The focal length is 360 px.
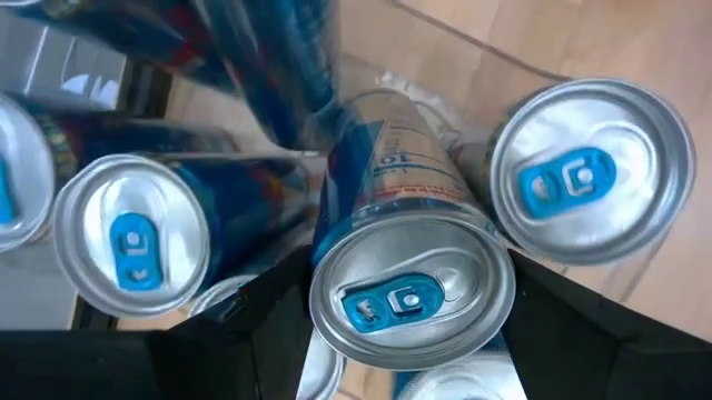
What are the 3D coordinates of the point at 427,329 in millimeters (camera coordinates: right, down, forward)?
(17, 32, 91)

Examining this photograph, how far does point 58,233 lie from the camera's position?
98 millimetres

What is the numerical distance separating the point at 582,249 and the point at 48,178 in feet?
0.468

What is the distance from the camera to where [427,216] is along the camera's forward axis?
0.252 ft

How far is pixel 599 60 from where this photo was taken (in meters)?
0.207

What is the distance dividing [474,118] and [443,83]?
0.028m

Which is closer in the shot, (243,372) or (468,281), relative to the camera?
(243,372)

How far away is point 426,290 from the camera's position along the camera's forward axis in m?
0.085

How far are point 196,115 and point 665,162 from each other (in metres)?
0.215

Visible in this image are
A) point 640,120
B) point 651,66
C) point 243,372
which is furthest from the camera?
point 651,66

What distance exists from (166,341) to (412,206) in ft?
0.165

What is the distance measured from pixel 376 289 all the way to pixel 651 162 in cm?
7.3

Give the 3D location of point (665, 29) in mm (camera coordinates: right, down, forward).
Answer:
(174, -99, 202)

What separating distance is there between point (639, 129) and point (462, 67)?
0.145 m

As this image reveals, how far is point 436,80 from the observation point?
21.6cm

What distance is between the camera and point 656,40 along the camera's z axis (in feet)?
0.666

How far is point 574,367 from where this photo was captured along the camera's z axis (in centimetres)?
6.8

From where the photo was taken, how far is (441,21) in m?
0.212

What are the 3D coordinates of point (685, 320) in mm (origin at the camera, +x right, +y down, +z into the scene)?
(204, 73, 222)

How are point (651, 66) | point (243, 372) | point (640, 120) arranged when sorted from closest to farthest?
point (243, 372)
point (640, 120)
point (651, 66)

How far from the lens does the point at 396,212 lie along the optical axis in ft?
0.250

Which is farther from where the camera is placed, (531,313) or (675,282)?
(675,282)
